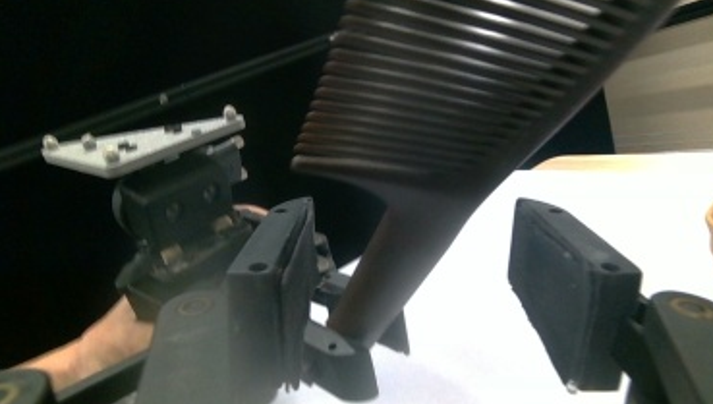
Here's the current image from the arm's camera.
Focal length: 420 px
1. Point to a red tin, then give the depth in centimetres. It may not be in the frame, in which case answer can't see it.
can't see it
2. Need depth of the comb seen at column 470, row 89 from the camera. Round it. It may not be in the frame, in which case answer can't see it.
8 centimeters.
